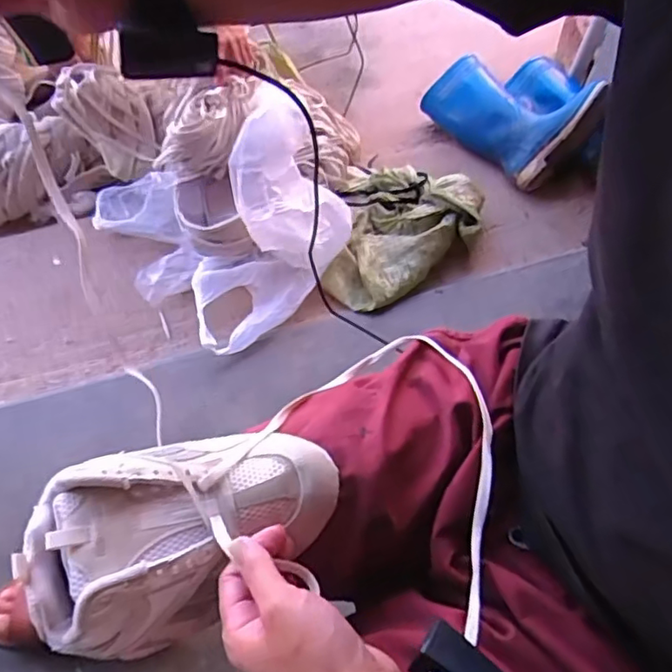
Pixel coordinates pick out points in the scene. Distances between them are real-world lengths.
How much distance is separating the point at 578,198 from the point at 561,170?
0.062 meters

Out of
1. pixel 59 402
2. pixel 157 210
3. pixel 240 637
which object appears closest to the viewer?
pixel 240 637

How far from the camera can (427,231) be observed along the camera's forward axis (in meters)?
1.026

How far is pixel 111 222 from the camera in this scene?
42.75 inches

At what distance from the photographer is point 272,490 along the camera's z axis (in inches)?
16.40

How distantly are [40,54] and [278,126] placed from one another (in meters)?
0.570

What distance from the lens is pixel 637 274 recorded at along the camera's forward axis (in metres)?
0.313

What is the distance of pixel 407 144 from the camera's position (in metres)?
1.256

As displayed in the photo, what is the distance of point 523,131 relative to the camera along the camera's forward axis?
108.8cm

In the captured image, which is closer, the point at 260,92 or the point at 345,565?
the point at 345,565

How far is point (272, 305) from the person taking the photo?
101.7cm

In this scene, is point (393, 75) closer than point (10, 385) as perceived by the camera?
No

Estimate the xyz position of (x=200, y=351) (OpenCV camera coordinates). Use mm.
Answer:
(-230, 26, 1011)

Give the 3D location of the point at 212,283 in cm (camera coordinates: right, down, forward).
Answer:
(-21.0, -9.0, 101.5)

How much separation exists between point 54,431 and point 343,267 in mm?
551

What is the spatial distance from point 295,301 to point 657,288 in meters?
0.764

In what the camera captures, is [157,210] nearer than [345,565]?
No

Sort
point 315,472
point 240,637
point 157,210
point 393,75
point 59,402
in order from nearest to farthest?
point 240,637 < point 315,472 < point 59,402 < point 157,210 < point 393,75

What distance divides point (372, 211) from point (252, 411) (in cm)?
42.5

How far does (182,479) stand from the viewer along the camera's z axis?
41.2cm

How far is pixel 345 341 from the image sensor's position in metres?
1.018

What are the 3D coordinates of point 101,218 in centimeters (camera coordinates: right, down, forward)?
(-43.8, -22.0, 111.2)

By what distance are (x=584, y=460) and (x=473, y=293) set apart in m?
0.690
